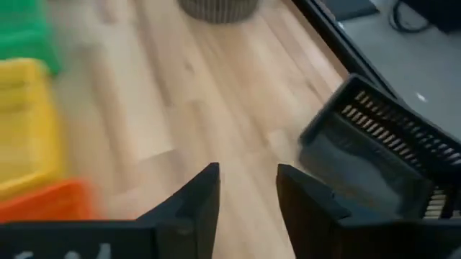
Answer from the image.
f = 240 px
**Where, left or right, would the black basket at [377, 152] be in a left-right mirrored copy of the picture?**
left

**Is the yellow basket at [24, 132] less or more of a hazard to an arm working on the right side of the view than to one on the left?**
less

